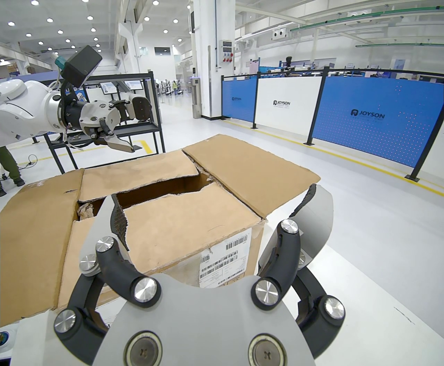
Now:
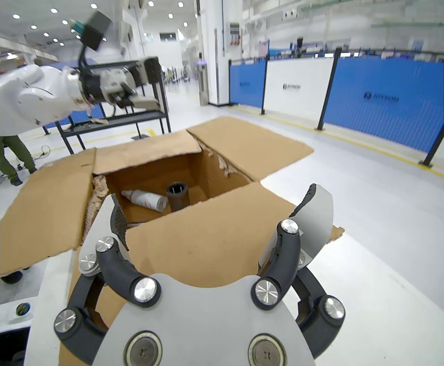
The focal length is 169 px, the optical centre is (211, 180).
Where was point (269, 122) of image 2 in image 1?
[260, 136]
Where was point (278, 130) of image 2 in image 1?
[269, 143]
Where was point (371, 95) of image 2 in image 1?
[358, 112]
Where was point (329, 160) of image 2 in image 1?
[319, 174]
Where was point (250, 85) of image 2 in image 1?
[242, 100]
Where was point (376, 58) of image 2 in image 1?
[360, 76]
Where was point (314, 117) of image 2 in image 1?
[303, 132]
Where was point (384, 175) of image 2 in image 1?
[373, 189]
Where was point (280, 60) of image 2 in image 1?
[270, 78]
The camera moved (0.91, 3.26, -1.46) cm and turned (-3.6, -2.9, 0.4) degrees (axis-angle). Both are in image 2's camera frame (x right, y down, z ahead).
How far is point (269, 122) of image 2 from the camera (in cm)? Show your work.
Same point in image 1: (260, 136)
Lens distortion: small
Without the rotation = (260, 136) rotated by (3.6, 2.9, -0.4) degrees = (270, 123)
Shift in x = 270 - 269 = 1 px, too small to triangulate
Depth ≈ 299.6 cm
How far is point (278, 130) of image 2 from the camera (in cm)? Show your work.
Same point in image 1: (269, 143)
Lens distortion: small
Without the rotation = (269, 143) rotated by (3.6, 2.9, -0.4) degrees = (279, 130)
Shift in x = 279 - 278 = 1 px, too small to triangulate
Depth ≈ 267.2 cm
